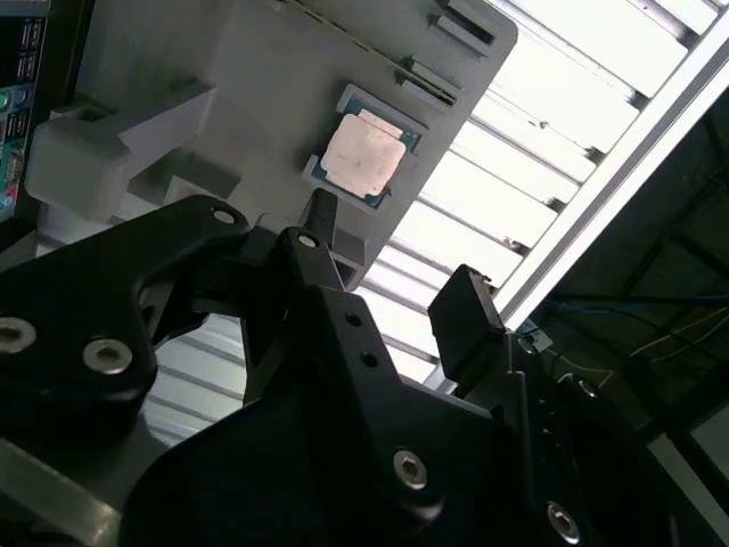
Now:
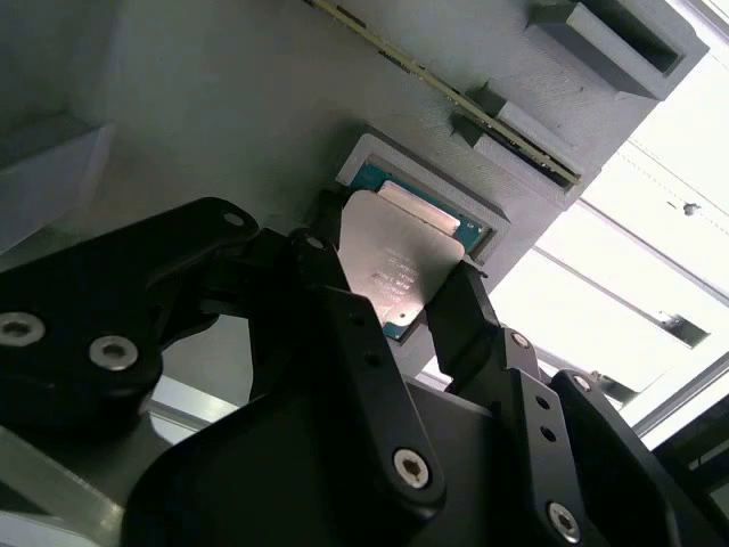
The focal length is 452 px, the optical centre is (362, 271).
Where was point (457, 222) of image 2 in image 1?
[401, 132]
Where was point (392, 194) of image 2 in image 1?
[365, 116]
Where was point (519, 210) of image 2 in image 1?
[435, 124]
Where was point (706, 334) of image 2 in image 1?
[567, 205]
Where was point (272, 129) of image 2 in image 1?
[300, 86]
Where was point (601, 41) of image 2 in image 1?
[455, 30]
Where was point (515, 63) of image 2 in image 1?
[424, 44]
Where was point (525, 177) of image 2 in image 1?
[429, 100]
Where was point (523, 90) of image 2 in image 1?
[430, 58]
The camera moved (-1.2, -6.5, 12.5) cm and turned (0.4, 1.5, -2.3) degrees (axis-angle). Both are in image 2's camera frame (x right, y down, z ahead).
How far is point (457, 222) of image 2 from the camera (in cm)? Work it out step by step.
In image 1: (401, 132)
Lens distortion: small
With the camera's turn undone = (401, 132) rotated by (-0.4, -1.5, 2.3) degrees = (394, 137)
Parallax in y = 137 − 222 = -85 px
Pixels from centre = 137 − 271 = -134 px
Depth = (focal length × move down − pixels from centre × move ahead) / parallax = (452 × (-6.5) − (-134) × 12.5) / (-85) = (-2938 − (-1675)) / (-85) = -1263 / (-85) = 14.9 cm
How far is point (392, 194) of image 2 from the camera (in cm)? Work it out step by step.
In image 1: (365, 116)
Lens distortion: small
With the camera's turn undone = (365, 116) rotated by (-0.4, -1.5, 2.3) degrees = (359, 120)
Parallax in y = 120 − 194 = -74 px
Pixels from centre = 120 − 271 = -151 px
Depth = (focal length × move down − pixels from centre × move ahead) / parallax = (452 × (-6.5) − (-151) × 12.5) / (-74) = (-2938 − (-1887.5)) / (-74) = -1050.5 / (-74) = 14.2 cm
